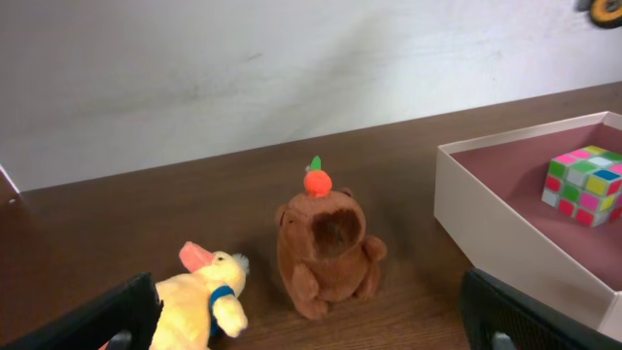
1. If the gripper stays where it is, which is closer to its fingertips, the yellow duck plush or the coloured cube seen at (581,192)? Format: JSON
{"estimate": "yellow duck plush"}
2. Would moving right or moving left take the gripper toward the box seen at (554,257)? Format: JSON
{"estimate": "right"}
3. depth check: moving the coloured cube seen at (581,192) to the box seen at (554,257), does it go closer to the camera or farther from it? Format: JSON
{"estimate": "closer"}
